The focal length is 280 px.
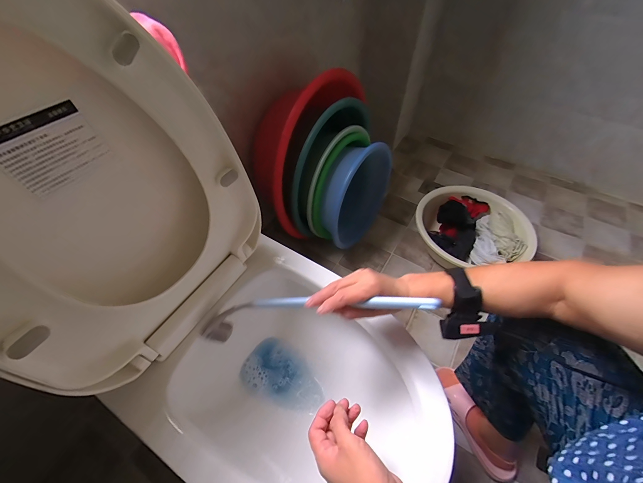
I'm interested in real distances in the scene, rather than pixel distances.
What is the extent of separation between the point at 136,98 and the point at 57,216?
0.514ft

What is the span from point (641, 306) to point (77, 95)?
0.602 m

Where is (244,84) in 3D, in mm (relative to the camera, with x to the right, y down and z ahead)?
(-203, -412, 742)

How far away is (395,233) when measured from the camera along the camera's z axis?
1117 mm

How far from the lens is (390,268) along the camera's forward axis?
1.019 metres

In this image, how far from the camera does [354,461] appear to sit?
0.279 m

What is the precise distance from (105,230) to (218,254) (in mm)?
166

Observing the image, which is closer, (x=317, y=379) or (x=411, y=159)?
(x=317, y=379)

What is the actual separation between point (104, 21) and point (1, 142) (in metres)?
0.154

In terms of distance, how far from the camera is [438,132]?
56.96 inches

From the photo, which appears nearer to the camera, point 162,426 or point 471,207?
point 162,426

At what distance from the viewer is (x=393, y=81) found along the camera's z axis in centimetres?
125.2

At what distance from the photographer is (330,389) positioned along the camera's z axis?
0.563m

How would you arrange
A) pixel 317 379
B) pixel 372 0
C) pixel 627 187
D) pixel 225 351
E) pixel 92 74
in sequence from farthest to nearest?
pixel 627 187
pixel 372 0
pixel 225 351
pixel 317 379
pixel 92 74

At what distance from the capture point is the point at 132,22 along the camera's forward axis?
29.8 cm

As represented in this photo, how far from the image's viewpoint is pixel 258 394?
1.837 ft

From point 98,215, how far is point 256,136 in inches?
22.19

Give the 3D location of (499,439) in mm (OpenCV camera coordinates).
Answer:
(393, 435, 622)

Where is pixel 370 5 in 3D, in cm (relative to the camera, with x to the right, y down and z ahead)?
(17.7, -85.3, 102.2)

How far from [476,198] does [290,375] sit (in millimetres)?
922

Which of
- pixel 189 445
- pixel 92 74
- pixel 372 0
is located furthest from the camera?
pixel 372 0

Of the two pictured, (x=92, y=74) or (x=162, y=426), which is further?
(x=162, y=426)

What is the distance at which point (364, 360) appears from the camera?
1.854ft
